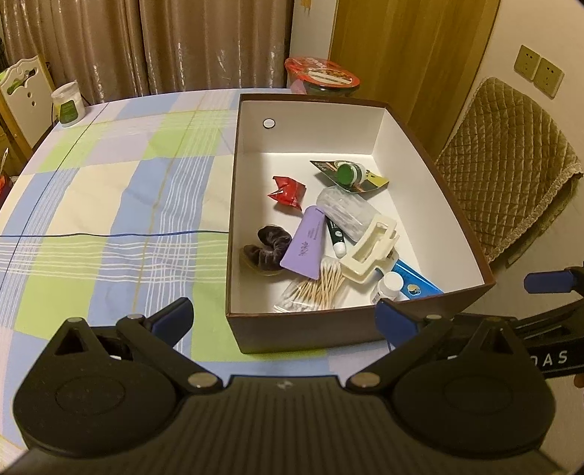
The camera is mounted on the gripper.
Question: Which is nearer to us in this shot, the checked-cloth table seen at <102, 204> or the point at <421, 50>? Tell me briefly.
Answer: Going with the checked-cloth table seen at <102, 204>.

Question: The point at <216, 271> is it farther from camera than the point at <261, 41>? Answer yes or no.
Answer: no

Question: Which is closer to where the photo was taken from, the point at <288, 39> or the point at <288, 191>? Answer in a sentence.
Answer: It looks like the point at <288, 191> is nearer.

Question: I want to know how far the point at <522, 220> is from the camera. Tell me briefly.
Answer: Looks like 488 millimetres.

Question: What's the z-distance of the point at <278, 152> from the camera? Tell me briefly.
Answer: 468 millimetres or so.

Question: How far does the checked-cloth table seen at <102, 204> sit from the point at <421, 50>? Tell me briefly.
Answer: Best guess: 850 millimetres.

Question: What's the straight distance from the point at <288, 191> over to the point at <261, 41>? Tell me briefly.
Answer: Straight line: 1275 millimetres.

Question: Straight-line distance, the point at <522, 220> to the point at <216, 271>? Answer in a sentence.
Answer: The distance is about 663 millimetres.

